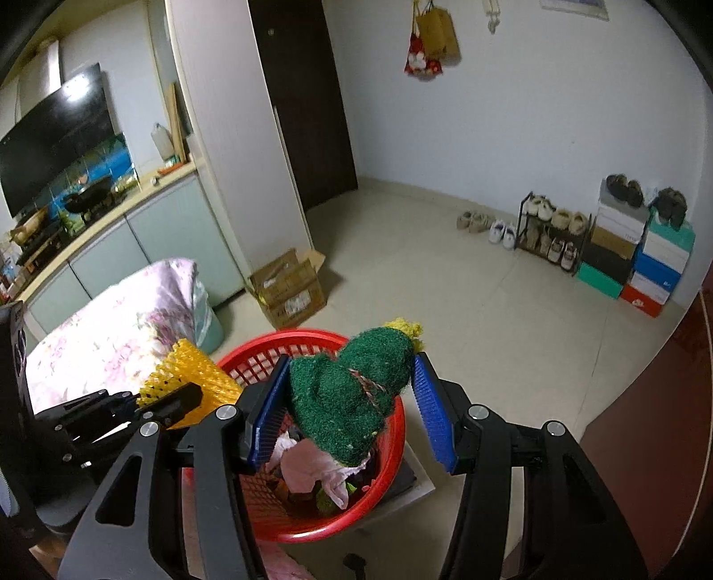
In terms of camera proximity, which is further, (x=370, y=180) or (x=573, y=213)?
(x=370, y=180)

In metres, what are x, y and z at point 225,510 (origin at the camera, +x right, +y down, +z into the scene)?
(-0.027, 0.045, 0.039)

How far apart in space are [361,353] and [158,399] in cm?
12.9

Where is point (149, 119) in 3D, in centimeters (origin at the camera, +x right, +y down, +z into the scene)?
(-120.0, -101.6, 101.4)

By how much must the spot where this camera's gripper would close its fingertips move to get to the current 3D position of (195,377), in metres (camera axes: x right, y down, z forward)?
(-0.108, 0.020, 0.028)

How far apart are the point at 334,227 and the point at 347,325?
2.905ft

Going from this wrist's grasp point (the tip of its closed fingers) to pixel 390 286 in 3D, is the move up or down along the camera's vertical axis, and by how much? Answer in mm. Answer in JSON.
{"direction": "up", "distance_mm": 69}

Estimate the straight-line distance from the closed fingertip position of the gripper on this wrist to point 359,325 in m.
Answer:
1.029

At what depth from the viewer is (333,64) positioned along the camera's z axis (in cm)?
162.7

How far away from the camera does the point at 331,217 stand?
1.954 metres

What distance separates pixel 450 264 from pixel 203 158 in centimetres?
122.1

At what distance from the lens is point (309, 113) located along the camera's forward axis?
1.754 meters

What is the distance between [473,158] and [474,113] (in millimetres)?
303

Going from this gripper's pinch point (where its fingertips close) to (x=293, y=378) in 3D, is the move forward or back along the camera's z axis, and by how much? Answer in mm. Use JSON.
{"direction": "back", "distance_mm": 29}

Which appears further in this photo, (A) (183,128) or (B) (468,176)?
(B) (468,176)

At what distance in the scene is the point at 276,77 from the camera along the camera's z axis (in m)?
1.453

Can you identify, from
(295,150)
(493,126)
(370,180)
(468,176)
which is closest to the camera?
(493,126)

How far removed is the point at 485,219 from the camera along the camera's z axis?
1.498m

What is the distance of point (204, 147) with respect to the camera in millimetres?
756

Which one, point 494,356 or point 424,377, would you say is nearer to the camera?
point 424,377

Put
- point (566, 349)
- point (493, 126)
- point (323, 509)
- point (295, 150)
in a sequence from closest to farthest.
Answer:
point (323, 509)
point (566, 349)
point (493, 126)
point (295, 150)

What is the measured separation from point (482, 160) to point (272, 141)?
4.106 ft

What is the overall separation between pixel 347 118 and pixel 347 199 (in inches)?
28.29

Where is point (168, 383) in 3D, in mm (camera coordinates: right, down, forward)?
(-121, 59, 142)

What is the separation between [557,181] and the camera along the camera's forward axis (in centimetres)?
111.6

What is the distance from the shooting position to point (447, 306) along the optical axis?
1.137 m

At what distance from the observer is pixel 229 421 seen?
6.7 centimetres
